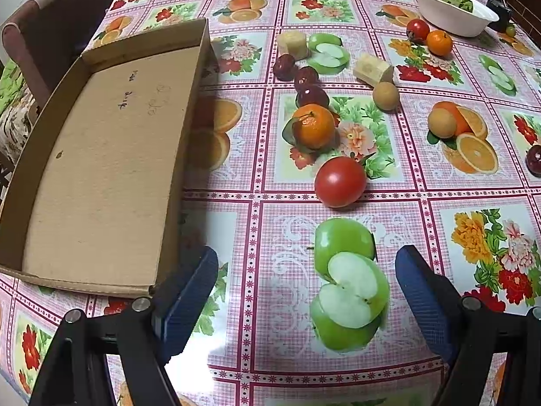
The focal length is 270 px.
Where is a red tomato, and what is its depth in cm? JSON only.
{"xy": [340, 181], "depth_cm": 16.6}
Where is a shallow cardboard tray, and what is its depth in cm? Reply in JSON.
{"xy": [98, 157], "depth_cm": 19.5}
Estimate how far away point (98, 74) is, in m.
0.269
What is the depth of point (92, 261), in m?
0.147
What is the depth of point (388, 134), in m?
0.220
